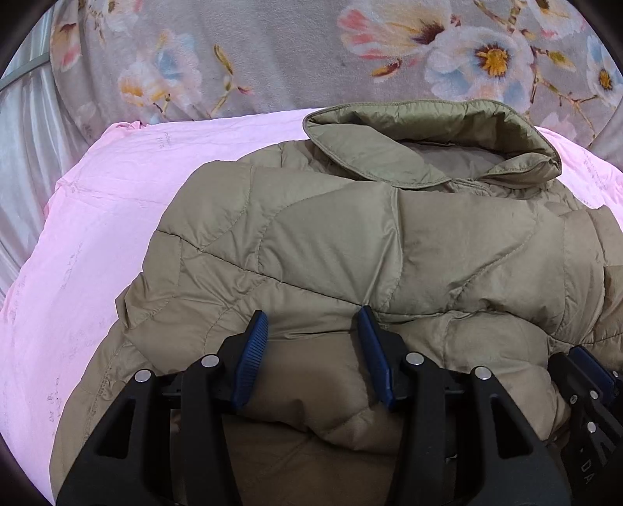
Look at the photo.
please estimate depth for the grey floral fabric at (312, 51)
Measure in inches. about 11.3 inches
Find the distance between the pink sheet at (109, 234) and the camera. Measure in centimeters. about 23.1 centimeters
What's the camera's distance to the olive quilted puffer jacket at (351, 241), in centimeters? about 12.6 centimeters
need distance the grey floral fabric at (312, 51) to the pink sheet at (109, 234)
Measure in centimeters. about 40.5 centimeters
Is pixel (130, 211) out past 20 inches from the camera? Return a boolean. false
